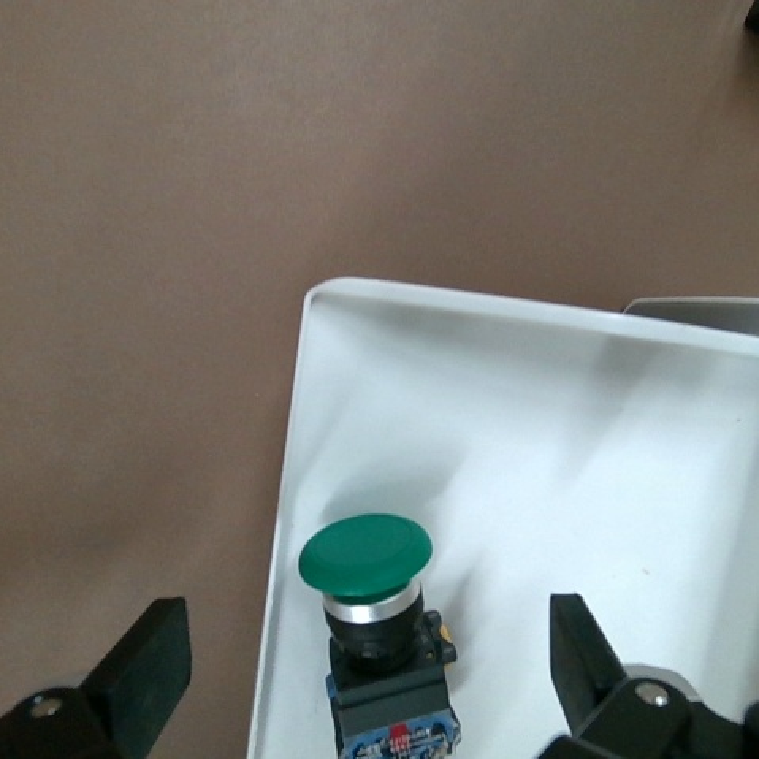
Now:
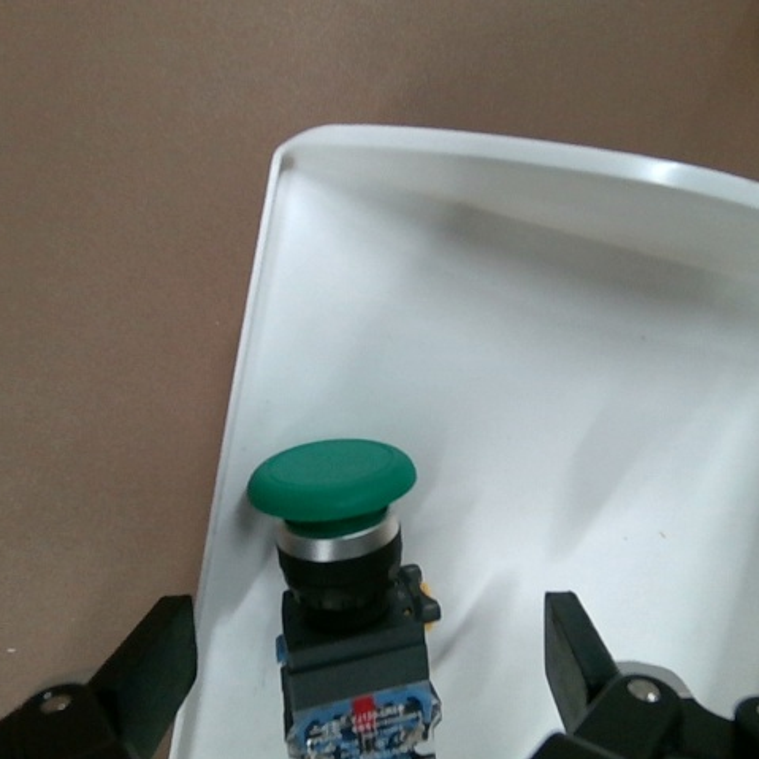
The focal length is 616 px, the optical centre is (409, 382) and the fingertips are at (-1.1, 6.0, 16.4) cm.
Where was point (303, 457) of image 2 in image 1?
[341, 536]
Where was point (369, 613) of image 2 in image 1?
[400, 658]
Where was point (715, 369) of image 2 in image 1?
[685, 430]
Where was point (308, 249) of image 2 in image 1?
[335, 364]
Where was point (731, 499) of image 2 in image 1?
[706, 538]
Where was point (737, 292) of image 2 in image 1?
[700, 365]
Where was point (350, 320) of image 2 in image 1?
[375, 413]
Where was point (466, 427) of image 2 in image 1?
[475, 491]
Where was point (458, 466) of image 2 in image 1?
[468, 525]
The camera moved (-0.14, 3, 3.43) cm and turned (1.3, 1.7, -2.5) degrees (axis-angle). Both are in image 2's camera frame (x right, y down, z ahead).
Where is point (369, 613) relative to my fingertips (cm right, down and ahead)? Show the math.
Match in image 1: (400, 658)
Lens distortion: small
With the camera's turn undone = (400, 658) rotated by (-1.3, -1.7, 2.5) degrees = (369, 674)
Parallax in y = 674 - 613 = 61 px
Pixels from centre = 674 - 382 = 292 px
Depth = (focal length * move down - pixels from centre * move ahead) / parallax = (616 * 3 - 292 * 3.43) / 61 = (1848 - 1001.56) / 61 = 846.44 / 61 = 13.9 cm
Right of the camera = (x - centre x) * depth / focal length = (369 - 409) * 13.9 / 616 = -0.9 cm
Down from the camera = (y - centre y) * depth / focal length = (613 - 382) * 13.9 / 616 = 5.2 cm
Offset = (right, down, depth) - fingertips = (-0.9, 5.2, 13.9) - (-1.1, 6.0, 16.4) = (0.2, -0.8, -2.5) cm
Would the fingertips close on that exact spot? maybe
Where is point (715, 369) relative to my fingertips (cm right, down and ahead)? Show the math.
Match in image 1: (685, 430)
Lens distortion: small
With the camera's turn undone = (685, 430) rotated by (-1.3, -1.7, 2.5) degrees = (661, 455)
Parallax in y = 455 - 369 = 86 px
Pixels from centre = 455 - 382 = 73 px
Depth = (focal length * move down - pixels from centre * move ahead) / parallax = (616 * 3 - 73 * 3.43) / 86 = (1848 - 250.39) / 86 = 1597.61 / 86 = 18.6 cm
Right of the camera = (x - centre x) * depth / focal length = (715 - 409) * 18.6 / 616 = 9.2 cm
Down from the camera = (y - centre y) * depth / focal length = (369 - 382) * 18.6 / 616 = -0.4 cm
Offset = (right, down, depth) - fingertips = (9.2, -0.4, 18.6) - (-1.1, 6.0, 16.4) = (10.3, -6.4, 2.2) cm
Would the fingertips close on that exact spot? no
